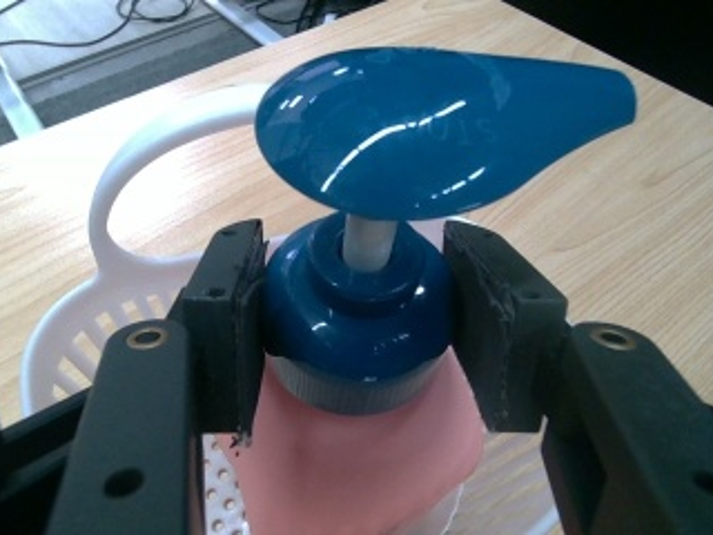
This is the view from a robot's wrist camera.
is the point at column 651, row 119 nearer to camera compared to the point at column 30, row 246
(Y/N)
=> N.
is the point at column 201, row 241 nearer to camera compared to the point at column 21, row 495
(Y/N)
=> N.
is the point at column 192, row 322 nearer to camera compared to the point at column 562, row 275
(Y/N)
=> Y.
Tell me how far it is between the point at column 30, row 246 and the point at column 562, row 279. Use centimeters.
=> 28.5 centimeters.
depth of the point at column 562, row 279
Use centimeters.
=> 26.3 centimeters.
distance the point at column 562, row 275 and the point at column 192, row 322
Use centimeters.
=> 23.3 centimeters.
